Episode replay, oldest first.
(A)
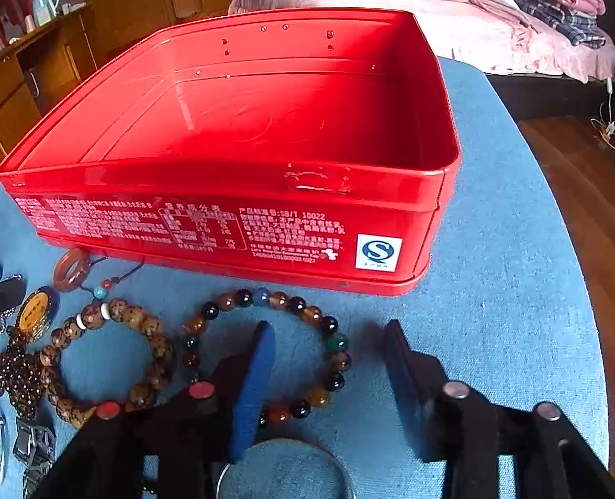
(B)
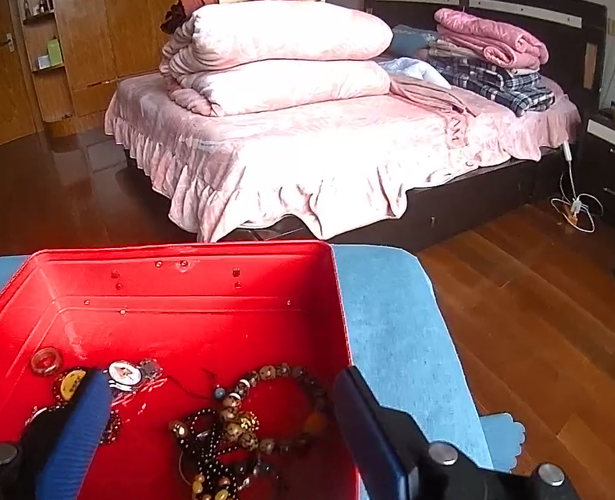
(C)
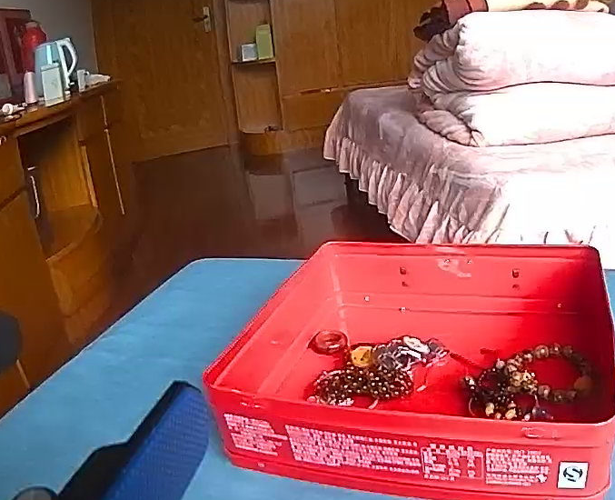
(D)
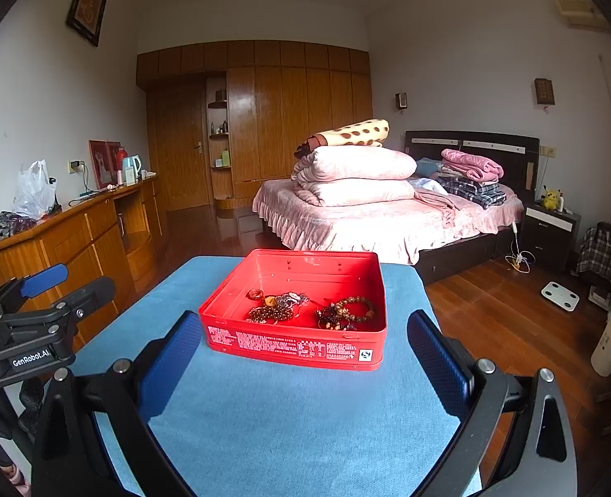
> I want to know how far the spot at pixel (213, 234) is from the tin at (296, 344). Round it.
Roughly 250 cm
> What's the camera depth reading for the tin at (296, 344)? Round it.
Roughly 29 cm
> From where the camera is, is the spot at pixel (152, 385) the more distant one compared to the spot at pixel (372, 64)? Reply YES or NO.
NO
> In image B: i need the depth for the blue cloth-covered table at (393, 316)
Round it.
Roughly 33 cm
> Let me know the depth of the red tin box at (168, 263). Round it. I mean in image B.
Roughly 30 cm
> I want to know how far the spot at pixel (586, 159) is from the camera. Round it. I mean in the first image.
Roughly 97 cm
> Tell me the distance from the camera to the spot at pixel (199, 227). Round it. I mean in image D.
Roughly 284 cm
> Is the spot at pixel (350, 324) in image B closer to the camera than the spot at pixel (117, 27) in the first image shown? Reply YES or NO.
YES
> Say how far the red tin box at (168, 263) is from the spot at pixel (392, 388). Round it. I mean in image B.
Roughly 19 cm
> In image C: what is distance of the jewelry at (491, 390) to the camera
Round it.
Roughly 36 cm
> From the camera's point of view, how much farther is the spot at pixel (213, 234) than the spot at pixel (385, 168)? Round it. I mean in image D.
Roughly 128 cm
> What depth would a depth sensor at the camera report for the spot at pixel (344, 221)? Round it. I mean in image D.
Roughly 111 cm
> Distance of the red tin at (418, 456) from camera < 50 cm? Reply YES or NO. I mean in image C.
YES
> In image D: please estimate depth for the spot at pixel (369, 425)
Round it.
Roughly 21 cm
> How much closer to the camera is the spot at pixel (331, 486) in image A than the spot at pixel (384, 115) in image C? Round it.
174 cm
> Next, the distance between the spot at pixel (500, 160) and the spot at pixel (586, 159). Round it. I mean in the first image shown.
Roughly 138 cm
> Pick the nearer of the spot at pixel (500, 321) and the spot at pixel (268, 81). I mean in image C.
The spot at pixel (500, 321)
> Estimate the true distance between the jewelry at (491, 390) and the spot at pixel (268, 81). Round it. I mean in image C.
Roughly 354 cm
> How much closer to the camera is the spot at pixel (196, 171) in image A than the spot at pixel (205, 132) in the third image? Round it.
396 cm
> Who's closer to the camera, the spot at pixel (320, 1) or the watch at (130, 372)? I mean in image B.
The watch at (130, 372)
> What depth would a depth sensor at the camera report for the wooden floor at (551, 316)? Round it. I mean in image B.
Roughly 107 cm
